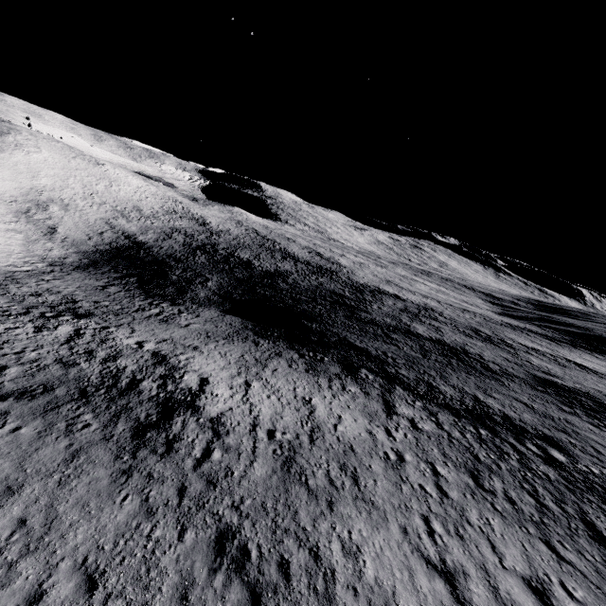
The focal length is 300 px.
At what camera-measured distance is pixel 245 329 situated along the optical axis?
3434cm

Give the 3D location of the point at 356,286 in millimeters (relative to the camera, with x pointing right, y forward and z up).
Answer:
(12437, 70438, 3852)

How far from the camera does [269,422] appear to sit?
15.8 metres

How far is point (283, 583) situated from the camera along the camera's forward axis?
8180mm

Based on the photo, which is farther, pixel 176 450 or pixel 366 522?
pixel 176 450

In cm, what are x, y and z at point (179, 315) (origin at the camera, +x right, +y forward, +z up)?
(-1445, 3544, -150)

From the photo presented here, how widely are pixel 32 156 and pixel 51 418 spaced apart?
90.5 meters

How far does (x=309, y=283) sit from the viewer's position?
63.4 metres

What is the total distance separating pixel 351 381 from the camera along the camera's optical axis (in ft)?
78.3

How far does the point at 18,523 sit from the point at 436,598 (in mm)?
11837

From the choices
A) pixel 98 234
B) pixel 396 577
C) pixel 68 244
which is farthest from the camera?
pixel 98 234

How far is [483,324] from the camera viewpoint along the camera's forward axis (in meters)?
60.0

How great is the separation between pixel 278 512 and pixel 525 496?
1221 cm

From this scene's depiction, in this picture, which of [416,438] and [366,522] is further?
[416,438]

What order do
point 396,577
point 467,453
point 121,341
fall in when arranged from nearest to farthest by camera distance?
point 396,577 → point 467,453 → point 121,341

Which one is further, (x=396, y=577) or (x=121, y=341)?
(x=121, y=341)

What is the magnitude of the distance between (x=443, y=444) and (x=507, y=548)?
20.5 feet

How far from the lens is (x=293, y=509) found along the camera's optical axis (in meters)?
10.6

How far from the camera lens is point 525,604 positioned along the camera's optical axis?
9.27 meters

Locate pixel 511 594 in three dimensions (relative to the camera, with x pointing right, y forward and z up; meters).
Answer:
(6.53, 9.48, -9.11)

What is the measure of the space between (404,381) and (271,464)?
54.2 feet

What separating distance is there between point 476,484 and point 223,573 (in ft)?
40.2

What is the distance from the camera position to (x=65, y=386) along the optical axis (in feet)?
49.6
